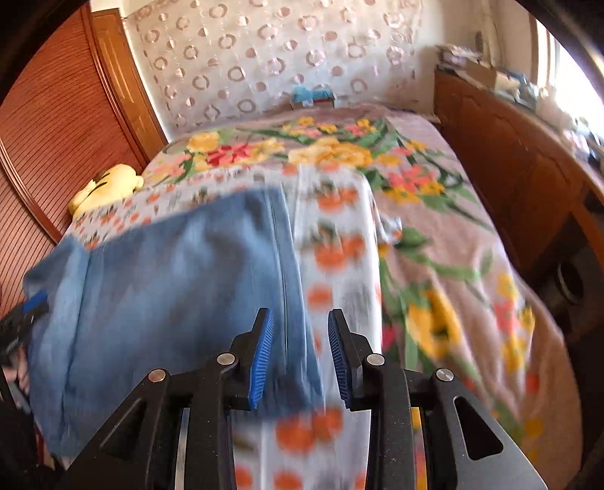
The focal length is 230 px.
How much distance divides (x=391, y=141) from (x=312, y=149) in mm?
331

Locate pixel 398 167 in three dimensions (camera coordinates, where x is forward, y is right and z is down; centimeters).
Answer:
(70.3, 33.4, -30.8)

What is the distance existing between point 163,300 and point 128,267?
87 millimetres

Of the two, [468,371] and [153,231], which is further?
[468,371]

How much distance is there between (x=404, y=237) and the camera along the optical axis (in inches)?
20.32

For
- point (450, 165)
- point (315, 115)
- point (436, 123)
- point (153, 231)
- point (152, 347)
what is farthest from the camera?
point (436, 123)

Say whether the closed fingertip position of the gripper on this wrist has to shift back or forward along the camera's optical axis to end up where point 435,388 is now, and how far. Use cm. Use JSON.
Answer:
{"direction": "back", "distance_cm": 6.9}

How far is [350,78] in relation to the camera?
1357 millimetres

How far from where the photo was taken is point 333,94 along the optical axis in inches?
56.89

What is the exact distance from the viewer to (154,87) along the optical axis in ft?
4.494

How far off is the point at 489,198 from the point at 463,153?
1.284ft

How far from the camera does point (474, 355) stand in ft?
1.062

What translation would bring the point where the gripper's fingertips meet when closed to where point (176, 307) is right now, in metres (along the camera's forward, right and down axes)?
(0.035, -0.099, 0.002)

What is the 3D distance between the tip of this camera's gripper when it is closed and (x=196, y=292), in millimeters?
90

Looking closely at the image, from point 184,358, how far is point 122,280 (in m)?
0.132

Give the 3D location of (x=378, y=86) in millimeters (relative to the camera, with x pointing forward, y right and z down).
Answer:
(1354, 593, -1307)

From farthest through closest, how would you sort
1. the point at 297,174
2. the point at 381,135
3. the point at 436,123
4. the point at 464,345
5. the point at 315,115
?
1. the point at 436,123
2. the point at 315,115
3. the point at 381,135
4. the point at 464,345
5. the point at 297,174

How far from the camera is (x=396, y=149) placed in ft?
2.562

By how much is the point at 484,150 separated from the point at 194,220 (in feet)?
4.777

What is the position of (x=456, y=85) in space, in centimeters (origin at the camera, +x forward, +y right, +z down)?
(97.9, 104.4, -115.8)

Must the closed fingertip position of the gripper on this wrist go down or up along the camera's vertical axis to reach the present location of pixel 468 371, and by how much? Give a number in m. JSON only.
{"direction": "down", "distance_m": 0.169}

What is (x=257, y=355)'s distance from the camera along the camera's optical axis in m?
0.085

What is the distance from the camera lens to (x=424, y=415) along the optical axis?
0.198 feet

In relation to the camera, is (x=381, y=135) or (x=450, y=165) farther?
(x=381, y=135)

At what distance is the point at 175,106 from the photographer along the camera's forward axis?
1565 millimetres

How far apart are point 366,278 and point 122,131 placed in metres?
1.418

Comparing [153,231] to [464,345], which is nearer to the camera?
[153,231]
